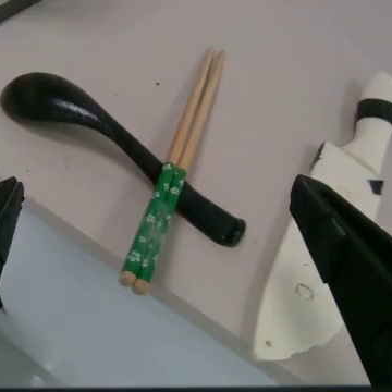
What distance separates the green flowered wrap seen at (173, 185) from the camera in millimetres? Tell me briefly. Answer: The range from the camera to the green flowered wrap seen at (173, 185) is 189 mm.
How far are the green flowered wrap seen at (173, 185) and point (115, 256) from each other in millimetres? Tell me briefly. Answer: Going straight from the green flowered wrap seen at (173, 185) to point (115, 256) covers 47 mm.
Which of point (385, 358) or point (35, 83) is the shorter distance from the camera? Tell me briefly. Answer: In the comparison between point (385, 358) and point (35, 83), the closer to the camera is point (385, 358).
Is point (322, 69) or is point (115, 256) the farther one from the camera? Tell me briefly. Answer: Out of point (322, 69) and point (115, 256), the one further from the camera is point (322, 69).
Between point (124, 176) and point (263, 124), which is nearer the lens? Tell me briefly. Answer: Between point (263, 124) and point (124, 176), the one closer to the camera is point (124, 176).
